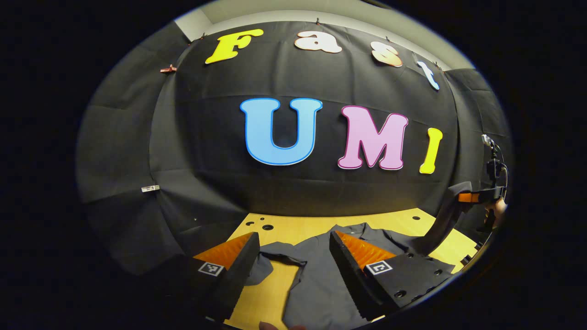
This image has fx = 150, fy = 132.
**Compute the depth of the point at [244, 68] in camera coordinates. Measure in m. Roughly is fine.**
0.49 m

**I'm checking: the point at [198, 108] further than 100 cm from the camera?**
No

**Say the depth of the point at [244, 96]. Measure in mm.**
522 mm

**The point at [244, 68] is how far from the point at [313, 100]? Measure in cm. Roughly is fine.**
36 cm

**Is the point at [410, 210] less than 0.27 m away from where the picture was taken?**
No

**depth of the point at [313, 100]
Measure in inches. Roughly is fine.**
21 in

